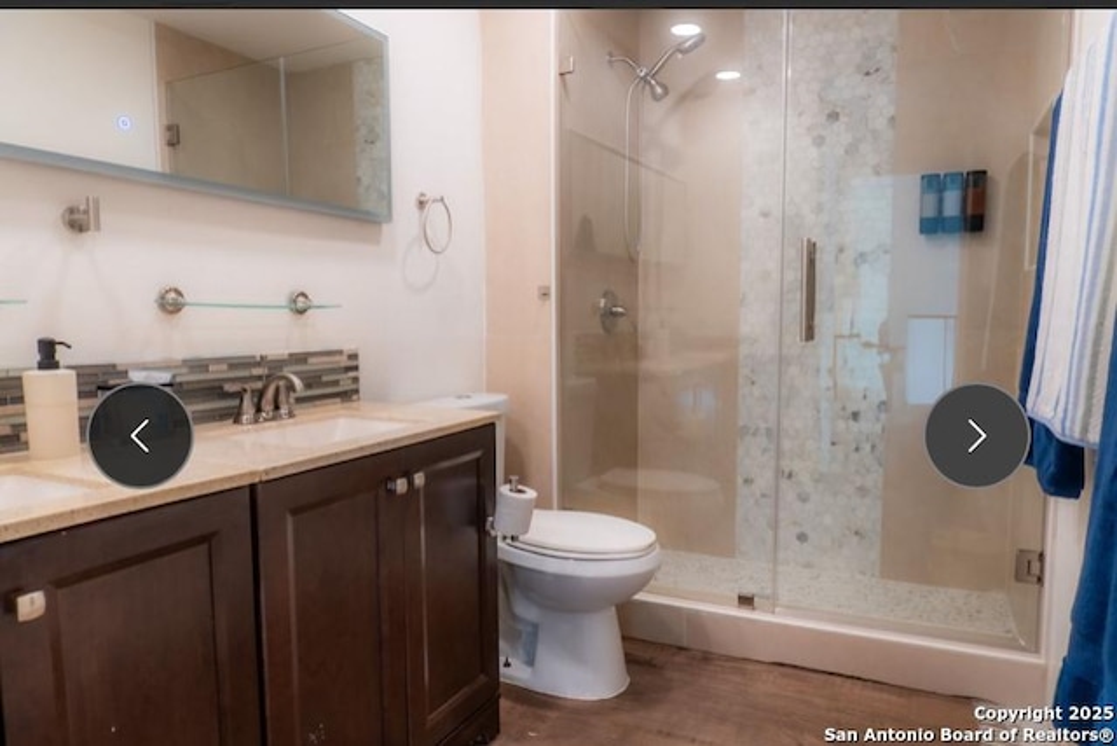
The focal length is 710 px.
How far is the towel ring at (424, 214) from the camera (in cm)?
222.3
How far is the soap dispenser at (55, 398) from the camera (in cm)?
120.9
